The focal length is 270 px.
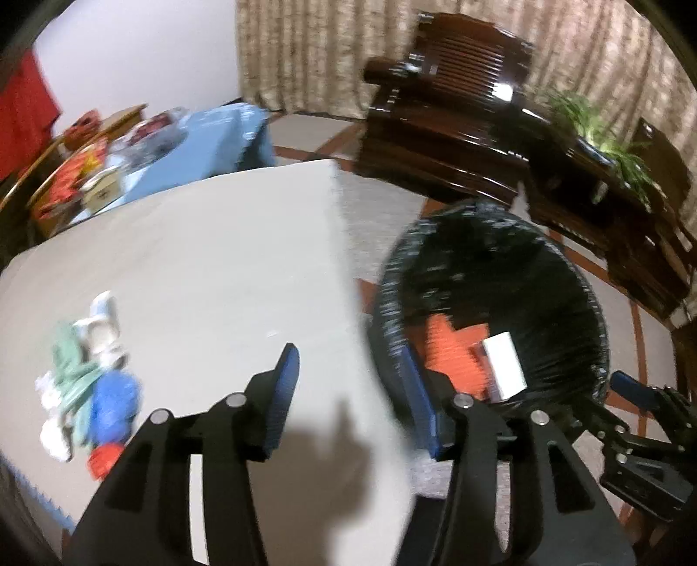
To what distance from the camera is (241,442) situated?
0.061 m

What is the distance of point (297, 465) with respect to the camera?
0.643 ft

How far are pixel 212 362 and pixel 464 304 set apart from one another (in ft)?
1.224

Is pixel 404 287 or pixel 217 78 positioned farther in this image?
pixel 217 78

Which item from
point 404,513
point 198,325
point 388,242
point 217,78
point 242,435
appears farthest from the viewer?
point 217,78

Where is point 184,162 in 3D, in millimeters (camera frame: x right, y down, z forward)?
(-391, -293, 494)

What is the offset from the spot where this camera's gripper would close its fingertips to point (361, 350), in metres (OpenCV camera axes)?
(0.011, 0.030, 0.134)

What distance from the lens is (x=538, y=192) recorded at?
1.156 meters

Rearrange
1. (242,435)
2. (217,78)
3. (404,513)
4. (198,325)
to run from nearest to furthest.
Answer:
(242,435), (404,513), (198,325), (217,78)

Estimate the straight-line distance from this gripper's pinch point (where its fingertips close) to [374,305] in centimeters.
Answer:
14.6

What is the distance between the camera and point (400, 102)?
1.103 metres

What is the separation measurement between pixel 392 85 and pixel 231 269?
3.708 feet

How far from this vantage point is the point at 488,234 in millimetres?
343

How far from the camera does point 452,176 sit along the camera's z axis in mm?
1058

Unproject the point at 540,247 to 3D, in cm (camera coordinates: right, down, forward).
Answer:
(28.7, -5.9, 33.0)

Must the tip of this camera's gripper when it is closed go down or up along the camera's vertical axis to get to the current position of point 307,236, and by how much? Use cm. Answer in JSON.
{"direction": "up", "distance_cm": 10.2}

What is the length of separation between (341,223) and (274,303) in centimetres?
16.3

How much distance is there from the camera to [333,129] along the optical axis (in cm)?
167.6

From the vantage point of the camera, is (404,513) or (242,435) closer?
(242,435)

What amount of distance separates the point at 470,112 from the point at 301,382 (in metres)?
1.633

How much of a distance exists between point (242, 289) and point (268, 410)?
0.818 ft

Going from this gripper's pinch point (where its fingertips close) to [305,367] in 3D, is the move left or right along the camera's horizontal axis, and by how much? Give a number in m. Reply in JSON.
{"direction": "left", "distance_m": 0.044}

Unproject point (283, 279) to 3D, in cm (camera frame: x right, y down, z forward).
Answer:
(-8.0, -0.8, 31.0)

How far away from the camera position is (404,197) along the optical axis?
1.207m

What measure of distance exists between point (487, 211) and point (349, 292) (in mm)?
225

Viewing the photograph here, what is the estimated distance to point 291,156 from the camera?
4.654ft

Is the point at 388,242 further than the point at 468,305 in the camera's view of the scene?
Yes
